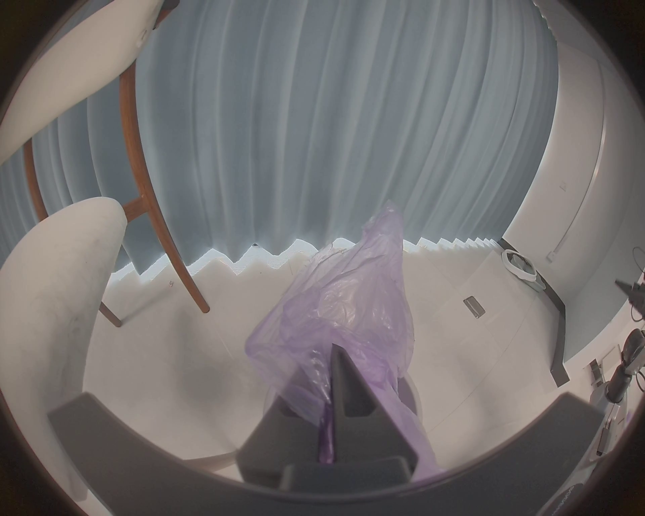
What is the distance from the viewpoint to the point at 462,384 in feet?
1.378

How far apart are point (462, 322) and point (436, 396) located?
15.67 inches

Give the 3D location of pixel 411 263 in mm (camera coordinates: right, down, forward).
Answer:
(508, 29, 930)

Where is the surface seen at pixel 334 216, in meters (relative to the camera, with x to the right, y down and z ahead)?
(0.052, -0.176, 0.720)

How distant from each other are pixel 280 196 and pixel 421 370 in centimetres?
77.8

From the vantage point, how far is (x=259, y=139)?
484 millimetres

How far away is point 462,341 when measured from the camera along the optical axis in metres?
0.561

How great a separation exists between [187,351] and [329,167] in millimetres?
784

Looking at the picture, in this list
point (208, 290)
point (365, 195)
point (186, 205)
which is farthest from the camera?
point (365, 195)

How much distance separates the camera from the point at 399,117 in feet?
1.637

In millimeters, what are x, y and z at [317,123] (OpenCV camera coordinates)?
(-17, -453, 493)

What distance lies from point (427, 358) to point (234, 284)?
2.559ft

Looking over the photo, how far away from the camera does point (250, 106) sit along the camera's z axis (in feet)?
1.314

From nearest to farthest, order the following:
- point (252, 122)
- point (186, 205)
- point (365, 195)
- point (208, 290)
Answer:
point (252, 122) → point (186, 205) → point (208, 290) → point (365, 195)

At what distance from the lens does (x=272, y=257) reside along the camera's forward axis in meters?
0.815

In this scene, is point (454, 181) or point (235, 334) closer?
point (235, 334)

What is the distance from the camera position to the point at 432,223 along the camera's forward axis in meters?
0.989

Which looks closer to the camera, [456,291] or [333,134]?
[333,134]

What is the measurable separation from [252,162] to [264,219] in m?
0.235

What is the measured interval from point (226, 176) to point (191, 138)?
17.3 centimetres

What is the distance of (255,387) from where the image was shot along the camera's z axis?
0.388 meters

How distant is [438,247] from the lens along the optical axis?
115.0 cm

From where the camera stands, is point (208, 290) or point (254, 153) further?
point (208, 290)
